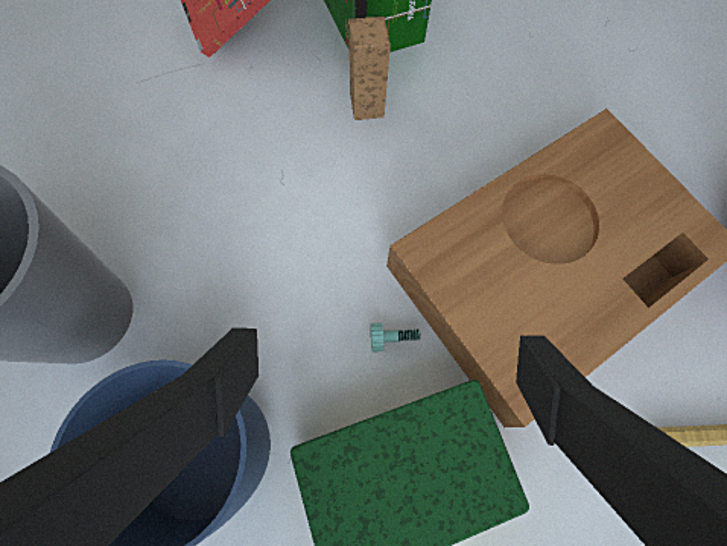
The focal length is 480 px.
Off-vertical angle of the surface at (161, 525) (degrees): 4 deg
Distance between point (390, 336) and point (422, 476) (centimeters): 7 cm
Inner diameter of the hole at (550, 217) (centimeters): 5 cm
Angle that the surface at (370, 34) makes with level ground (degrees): 0 deg
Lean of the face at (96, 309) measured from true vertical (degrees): 6 deg
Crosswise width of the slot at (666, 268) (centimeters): 2 cm
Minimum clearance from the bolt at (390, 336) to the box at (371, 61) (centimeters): 13 cm
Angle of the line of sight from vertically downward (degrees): 18 deg
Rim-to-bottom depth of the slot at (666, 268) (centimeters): 3 cm
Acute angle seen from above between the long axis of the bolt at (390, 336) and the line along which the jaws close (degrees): 6 deg
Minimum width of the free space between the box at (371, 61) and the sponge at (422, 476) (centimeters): 17 cm
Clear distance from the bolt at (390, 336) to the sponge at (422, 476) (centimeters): 3 cm
